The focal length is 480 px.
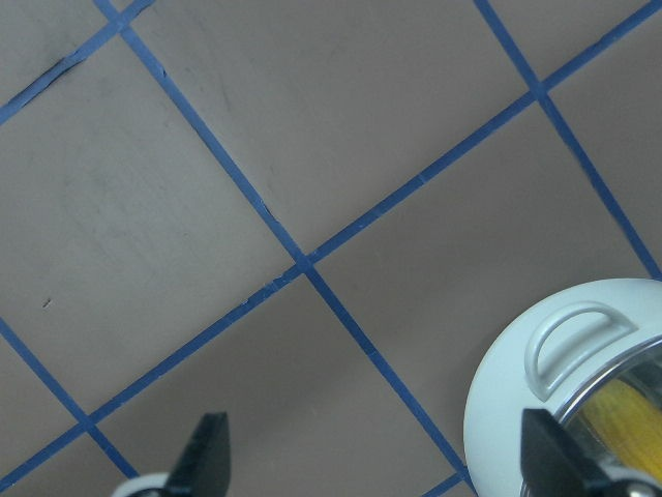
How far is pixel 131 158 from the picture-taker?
38.9 cm

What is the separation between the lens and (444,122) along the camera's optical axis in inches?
15.39

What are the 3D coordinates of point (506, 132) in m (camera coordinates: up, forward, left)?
(0.095, 0.393, -0.140)

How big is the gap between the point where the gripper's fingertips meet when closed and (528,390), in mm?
194

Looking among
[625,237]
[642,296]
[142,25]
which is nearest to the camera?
[642,296]

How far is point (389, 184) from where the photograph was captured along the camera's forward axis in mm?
397

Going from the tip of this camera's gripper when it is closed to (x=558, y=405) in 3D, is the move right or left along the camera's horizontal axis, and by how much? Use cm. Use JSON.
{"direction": "right", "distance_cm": 12.2}

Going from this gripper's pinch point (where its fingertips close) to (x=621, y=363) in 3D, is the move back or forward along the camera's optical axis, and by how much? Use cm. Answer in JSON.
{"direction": "forward", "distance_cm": 11.6}

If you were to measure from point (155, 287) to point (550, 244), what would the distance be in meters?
0.337

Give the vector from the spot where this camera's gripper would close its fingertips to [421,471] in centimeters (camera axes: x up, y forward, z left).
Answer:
(-14.4, 27.2, -6.6)

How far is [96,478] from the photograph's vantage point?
1.399 ft

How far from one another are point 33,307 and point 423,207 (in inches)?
13.38

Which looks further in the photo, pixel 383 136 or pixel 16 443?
pixel 16 443

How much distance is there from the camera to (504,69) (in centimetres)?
38.6

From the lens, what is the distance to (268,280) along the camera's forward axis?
0.405m

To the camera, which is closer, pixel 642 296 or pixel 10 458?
pixel 642 296

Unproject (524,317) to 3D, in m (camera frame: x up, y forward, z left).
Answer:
(-0.055, 0.381, -0.151)

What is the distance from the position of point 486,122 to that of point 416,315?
17.1cm

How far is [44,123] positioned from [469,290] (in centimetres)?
37.5

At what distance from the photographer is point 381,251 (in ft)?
1.326

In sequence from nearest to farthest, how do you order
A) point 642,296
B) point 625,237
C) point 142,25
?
point 642,296 < point 142,25 < point 625,237

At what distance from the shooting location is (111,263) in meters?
0.400

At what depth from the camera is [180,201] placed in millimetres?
394

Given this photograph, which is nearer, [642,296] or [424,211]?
[642,296]

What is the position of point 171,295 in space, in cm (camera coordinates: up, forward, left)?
(-4.1, 40.5, 13.9)

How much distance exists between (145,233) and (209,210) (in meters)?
0.057

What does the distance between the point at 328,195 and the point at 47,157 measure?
0.230m
